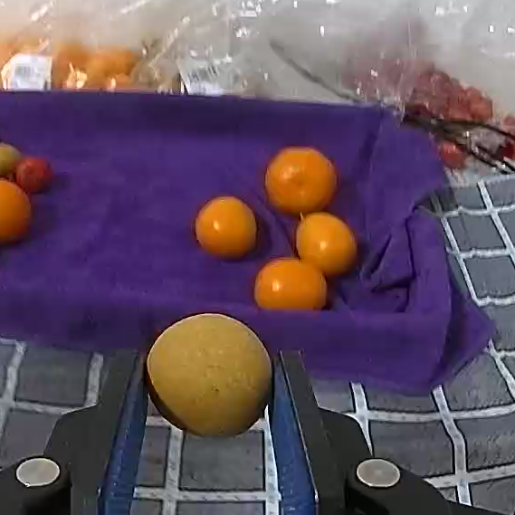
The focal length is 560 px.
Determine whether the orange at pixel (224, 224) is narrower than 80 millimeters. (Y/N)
Y

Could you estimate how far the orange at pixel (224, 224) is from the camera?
roughly 305 millimeters

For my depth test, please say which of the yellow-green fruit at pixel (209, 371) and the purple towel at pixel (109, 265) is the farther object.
the purple towel

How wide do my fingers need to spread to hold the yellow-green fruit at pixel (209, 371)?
roughly 25 millimeters

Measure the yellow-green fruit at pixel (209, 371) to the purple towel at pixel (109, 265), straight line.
roughly 215 millimeters

